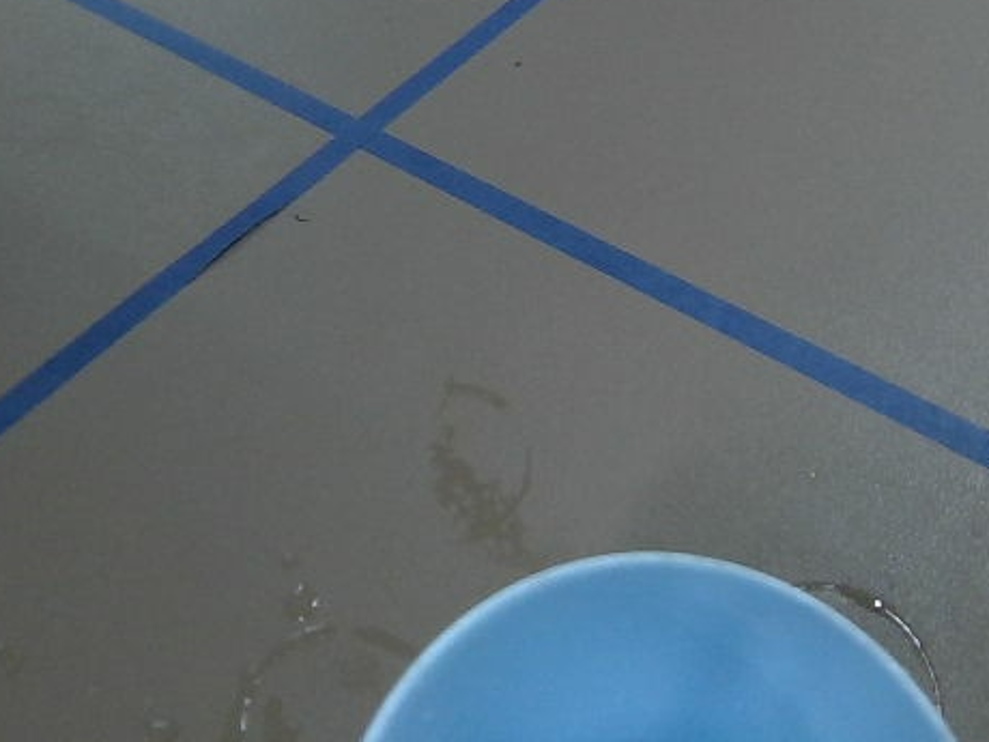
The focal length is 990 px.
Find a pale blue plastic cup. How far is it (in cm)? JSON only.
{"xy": [631, 706], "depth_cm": 16.1}
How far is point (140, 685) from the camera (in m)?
0.21
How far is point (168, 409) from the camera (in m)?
0.25
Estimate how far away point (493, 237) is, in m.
0.28
